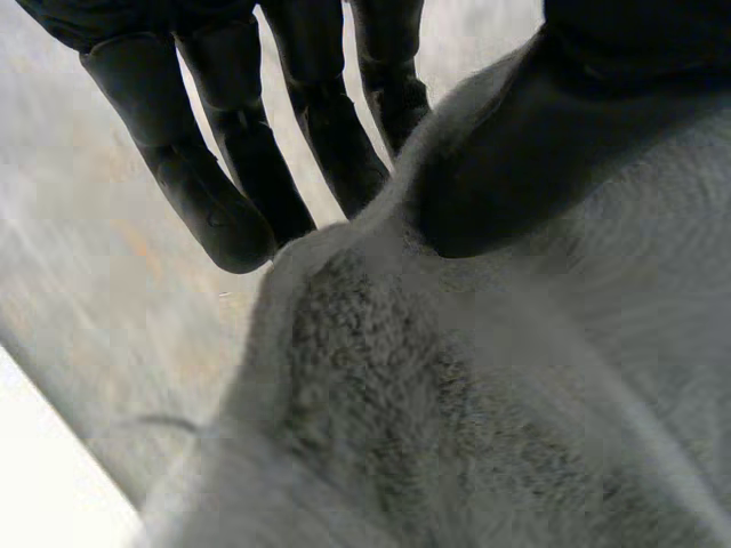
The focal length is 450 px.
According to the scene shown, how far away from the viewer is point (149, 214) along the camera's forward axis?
0.658 metres

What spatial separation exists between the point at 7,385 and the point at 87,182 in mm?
297

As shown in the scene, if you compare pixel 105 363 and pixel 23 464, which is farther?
pixel 105 363

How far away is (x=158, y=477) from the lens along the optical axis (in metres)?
0.613

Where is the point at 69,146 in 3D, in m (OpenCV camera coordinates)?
(-0.436, -0.192, 0.651)

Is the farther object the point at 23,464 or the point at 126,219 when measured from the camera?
the point at 126,219

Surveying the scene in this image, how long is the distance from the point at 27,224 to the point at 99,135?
16.4 centimetres

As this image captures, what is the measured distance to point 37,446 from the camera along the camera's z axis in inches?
21.86

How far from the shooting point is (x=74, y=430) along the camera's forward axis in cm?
61.1

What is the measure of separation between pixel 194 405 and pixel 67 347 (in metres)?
0.195

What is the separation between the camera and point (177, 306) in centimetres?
64.5

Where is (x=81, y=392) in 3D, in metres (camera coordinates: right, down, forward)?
(-0.396, 0.159, 0.618)

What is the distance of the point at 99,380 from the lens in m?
0.622

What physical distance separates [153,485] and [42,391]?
202 millimetres

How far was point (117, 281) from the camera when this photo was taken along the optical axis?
0.641m

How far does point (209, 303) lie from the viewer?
2.132 ft

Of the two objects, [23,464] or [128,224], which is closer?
[23,464]

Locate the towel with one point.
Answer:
(457,389)
